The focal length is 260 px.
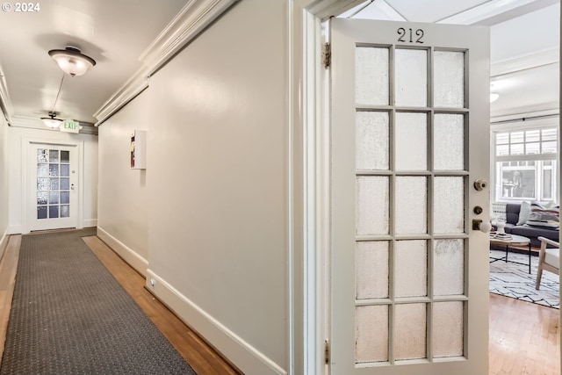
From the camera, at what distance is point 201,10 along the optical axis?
1.89 metres

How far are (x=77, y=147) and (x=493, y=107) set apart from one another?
358 inches

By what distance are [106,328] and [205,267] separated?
3.18 feet

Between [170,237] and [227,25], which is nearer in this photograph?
[227,25]

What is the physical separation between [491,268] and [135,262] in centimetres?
487

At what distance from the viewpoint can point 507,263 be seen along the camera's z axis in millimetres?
3902

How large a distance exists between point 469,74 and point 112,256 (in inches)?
191

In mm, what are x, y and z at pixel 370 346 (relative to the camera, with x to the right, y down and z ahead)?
(482, 860, 1433)

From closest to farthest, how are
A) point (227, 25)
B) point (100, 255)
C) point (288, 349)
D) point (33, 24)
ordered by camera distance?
point (288, 349) < point (227, 25) < point (33, 24) < point (100, 255)

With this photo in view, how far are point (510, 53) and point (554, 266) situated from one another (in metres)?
2.35

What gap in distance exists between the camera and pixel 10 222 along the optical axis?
5559mm

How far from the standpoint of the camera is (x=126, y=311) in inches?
94.4

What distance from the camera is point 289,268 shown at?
1333mm

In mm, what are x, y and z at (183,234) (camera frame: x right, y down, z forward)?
(-847, 403, 2289)

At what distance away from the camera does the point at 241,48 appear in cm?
166

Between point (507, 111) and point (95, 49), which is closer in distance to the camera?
point (95, 49)

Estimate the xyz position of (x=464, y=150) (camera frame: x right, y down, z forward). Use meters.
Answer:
(1.04, -0.21, 1.49)

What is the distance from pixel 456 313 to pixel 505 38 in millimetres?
2812

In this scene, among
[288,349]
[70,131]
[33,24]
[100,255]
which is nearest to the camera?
[288,349]

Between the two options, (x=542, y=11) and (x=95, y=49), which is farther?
(x=95, y=49)

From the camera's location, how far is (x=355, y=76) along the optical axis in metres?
1.40

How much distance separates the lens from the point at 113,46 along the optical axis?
8.57 ft

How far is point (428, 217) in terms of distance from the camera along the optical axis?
1481 millimetres
